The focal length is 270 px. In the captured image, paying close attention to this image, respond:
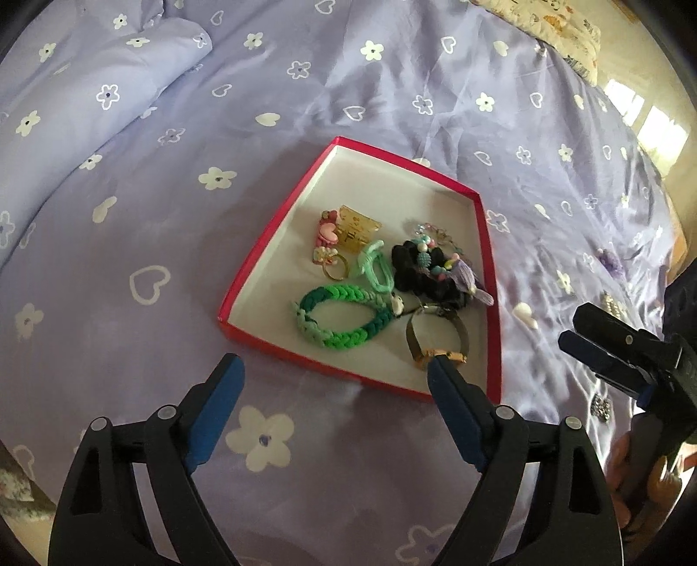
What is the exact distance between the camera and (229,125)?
12.49 inches

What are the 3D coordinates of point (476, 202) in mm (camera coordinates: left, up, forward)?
(-191, 115, 319)

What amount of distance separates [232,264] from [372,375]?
0.14 meters

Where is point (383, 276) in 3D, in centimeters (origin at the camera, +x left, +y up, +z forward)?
(-4.0, 0.9, 22.8)

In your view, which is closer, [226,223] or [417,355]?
[417,355]

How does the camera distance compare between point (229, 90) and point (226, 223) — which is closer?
point (226, 223)

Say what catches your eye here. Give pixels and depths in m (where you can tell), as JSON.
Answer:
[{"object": "green braided bracelet", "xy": [344, 322]}, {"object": "mint hair tie", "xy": [377, 270]}, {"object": "watch", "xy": [436, 344]}, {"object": "matching pillow", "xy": [87, 87]}, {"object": "pink clip", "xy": [327, 233], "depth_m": 0.237}, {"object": "black scrunchie", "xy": [416, 275], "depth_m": 0.225}]

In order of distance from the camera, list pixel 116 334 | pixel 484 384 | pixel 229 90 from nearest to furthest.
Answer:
pixel 116 334
pixel 484 384
pixel 229 90

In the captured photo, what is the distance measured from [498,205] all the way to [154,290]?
0.45m

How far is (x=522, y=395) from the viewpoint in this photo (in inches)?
7.24

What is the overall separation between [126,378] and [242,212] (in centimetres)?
18.1

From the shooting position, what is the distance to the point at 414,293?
0.752ft

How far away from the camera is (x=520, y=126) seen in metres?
0.39

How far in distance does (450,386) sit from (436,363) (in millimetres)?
14

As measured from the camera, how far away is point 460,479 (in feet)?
0.44

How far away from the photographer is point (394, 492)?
0.13 m

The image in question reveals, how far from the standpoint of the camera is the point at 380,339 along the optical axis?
0.20 metres

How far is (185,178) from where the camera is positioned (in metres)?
0.25
